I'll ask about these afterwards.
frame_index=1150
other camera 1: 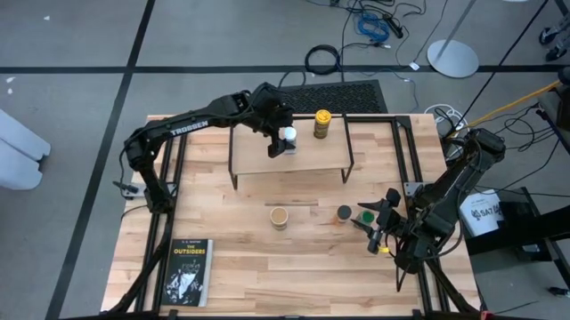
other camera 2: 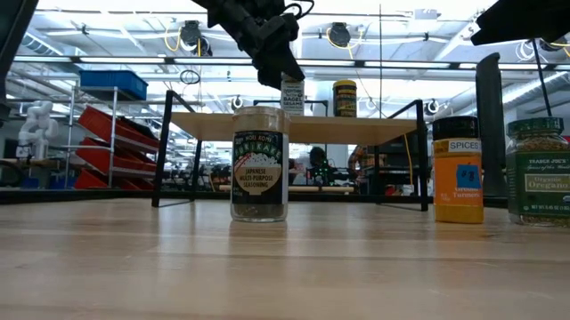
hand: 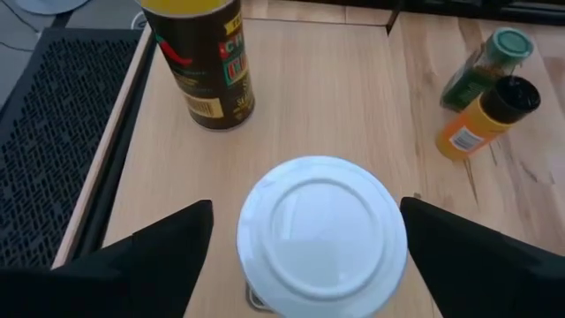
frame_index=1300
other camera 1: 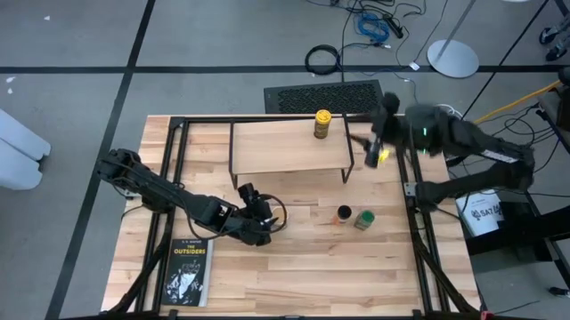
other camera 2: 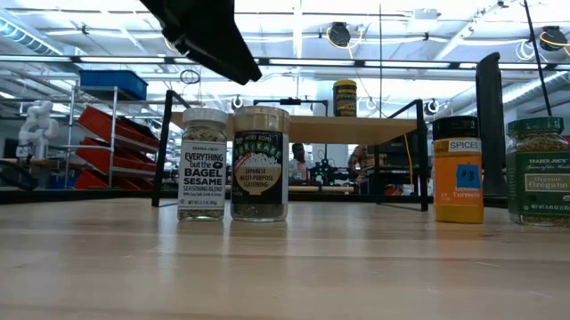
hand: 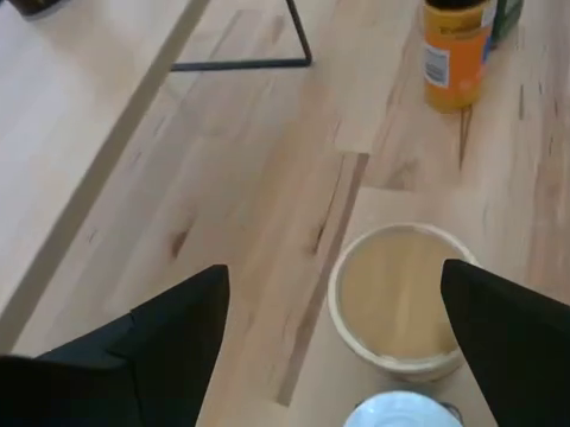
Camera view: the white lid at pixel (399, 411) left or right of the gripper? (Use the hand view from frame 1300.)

Right

